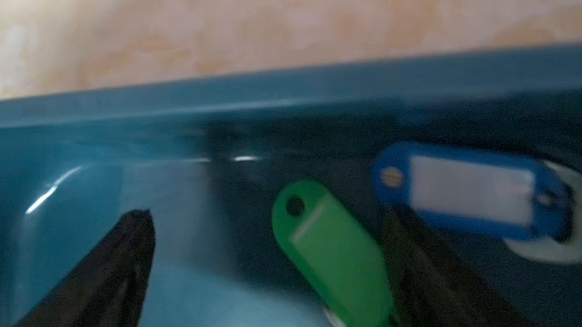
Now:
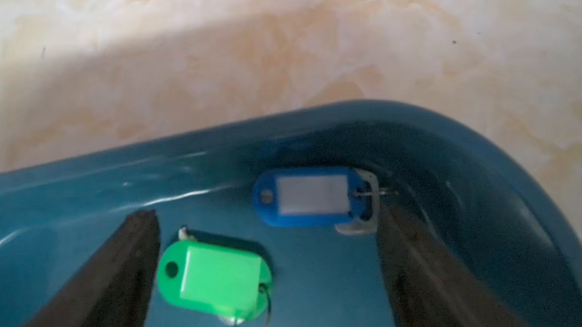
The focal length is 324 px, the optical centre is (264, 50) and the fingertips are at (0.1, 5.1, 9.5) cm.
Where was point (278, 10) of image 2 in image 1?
out of view
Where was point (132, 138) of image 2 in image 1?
[213, 75]
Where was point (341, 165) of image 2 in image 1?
[522, 153]
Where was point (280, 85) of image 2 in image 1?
[423, 25]
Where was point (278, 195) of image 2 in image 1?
[412, 179]
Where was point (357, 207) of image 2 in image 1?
[546, 221]
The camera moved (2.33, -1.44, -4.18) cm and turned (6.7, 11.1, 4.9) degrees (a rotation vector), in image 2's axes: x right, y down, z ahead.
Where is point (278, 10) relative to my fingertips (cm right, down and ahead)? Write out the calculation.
Same point in image 1: out of view, so can't triangulate
Estimated depth ≈ 17.2 cm
Right of the camera = (x - centre x) · depth / focal length = (278 - 264) · 17.2 / 324 = 0.7 cm
Down from the camera = (y - centre y) · depth / focal length = (10 - 50) · 17.2 / 324 = -2.1 cm
Offset = (right, down, depth) - fingertips = (0.7, -2.1, 17.2) - (0.1, 5.1, 9.5) = (0.6, -7.2, 7.7) cm
Between the fingers? no
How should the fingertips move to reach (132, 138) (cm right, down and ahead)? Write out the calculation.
Same point in image 1: (213, 75)
Lens distortion: small, but non-square pixels can throw off triangulation
Estimated depth ≈ 16.2 cm
Right of the camera ≈ -6.6 cm
Down from the camera ≈ 4.1 cm
Offset = (right, down, depth) - fingertips = (-6.6, 4.1, 16.2) - (0.1, 5.1, 9.5) = (-6.7, -1.0, 6.7) cm
Between the fingers? no
